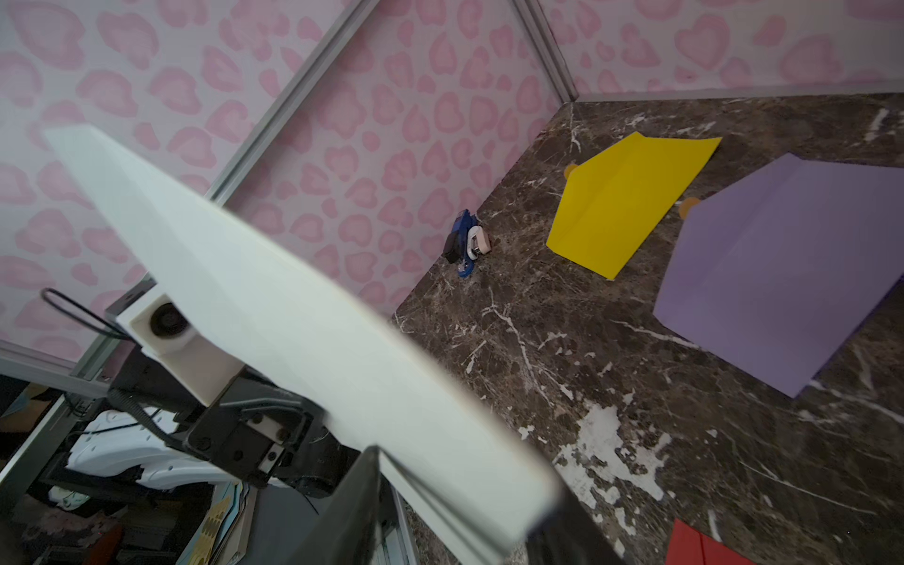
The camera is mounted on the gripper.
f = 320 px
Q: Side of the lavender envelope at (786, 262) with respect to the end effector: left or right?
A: right
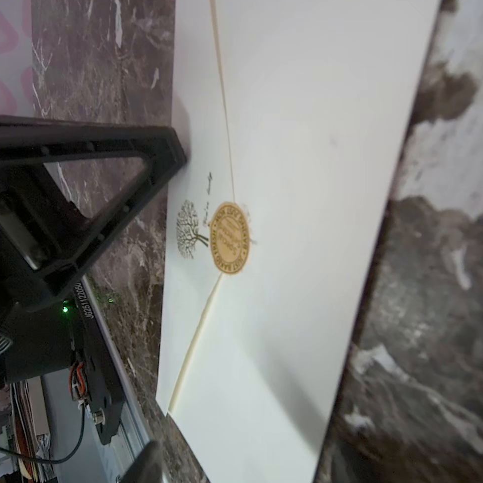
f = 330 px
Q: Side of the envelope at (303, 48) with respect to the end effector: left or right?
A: right
